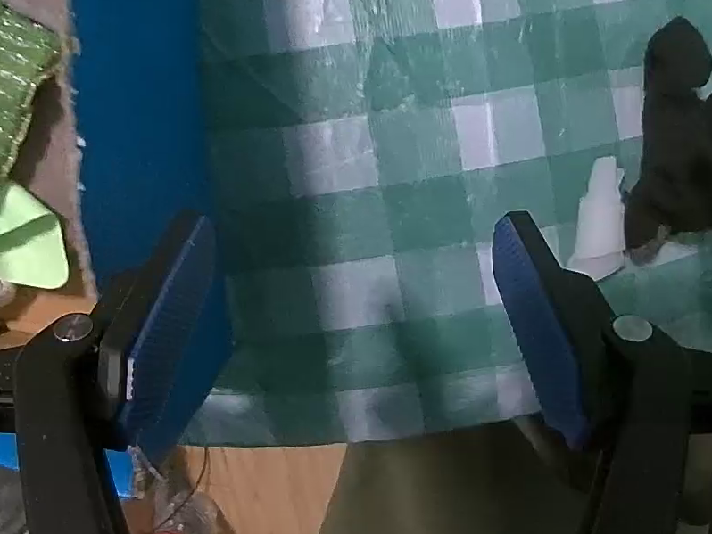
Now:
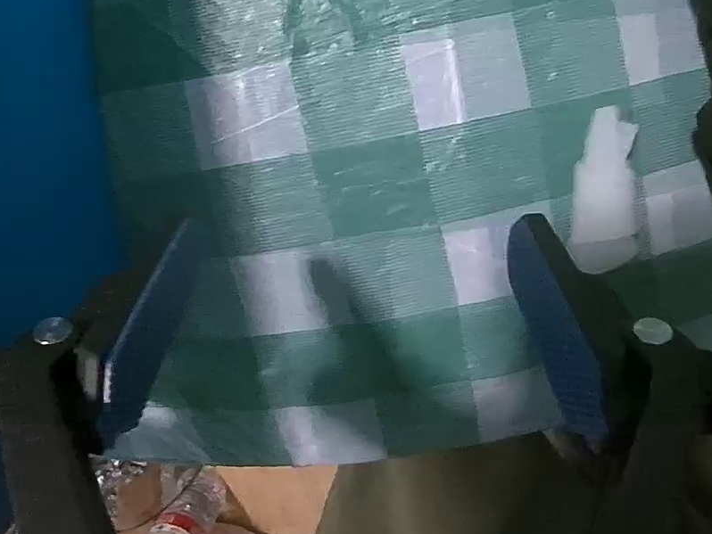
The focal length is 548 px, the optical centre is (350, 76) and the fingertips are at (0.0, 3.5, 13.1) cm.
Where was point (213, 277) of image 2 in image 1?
[295, 283]
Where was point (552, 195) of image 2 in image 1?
[559, 222]
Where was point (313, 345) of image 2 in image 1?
[373, 338]
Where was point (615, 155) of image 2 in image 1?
[611, 192]
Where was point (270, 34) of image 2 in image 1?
[353, 94]
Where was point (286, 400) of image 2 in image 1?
[348, 384]
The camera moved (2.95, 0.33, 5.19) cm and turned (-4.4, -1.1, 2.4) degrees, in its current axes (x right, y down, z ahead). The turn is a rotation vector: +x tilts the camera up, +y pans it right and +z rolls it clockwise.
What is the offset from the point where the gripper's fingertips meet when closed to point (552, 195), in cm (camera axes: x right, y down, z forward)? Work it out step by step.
Same point in image 1: (559, 222)
Lens distortion: too large to triangulate
Depth by eye ≈ 15.9 cm
Right of the camera ≈ 6.3 cm
Down from the camera ≈ 3.7 cm
Offset = (right, down, depth) - fingertips = (6.3, 3.7, 15.9) - (0.0, 3.5, 13.1) = (6.3, 0.2, 2.8) cm
Between the fingers? no
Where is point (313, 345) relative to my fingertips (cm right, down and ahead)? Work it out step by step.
Same point in image 1: (373, 338)
Lens distortion: too large to triangulate
Depth by eye ≈ 16.5 cm
Right of the camera ≈ -1.2 cm
Down from the camera ≈ 8.9 cm
Offset = (right, down, depth) - fingertips = (-1.2, 8.9, 16.5) - (0.0, 3.5, 13.1) = (-1.2, 5.4, 3.4) cm
Between the fingers? no
